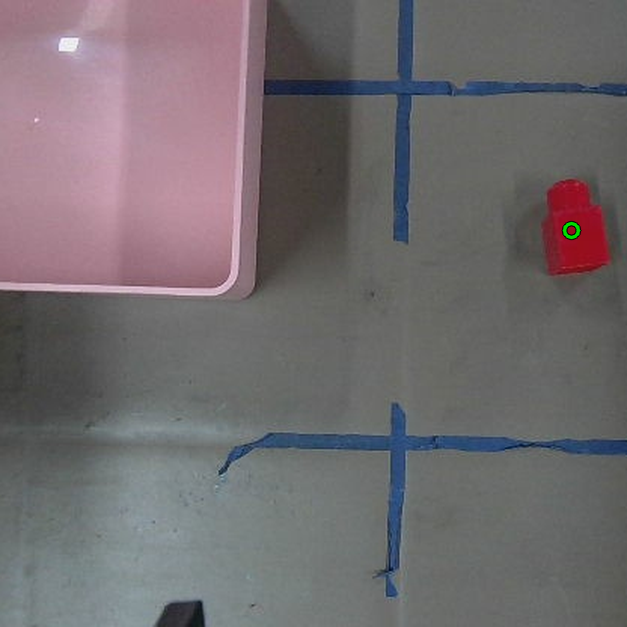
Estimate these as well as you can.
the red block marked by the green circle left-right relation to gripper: Right.
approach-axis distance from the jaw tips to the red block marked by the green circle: 29 cm.
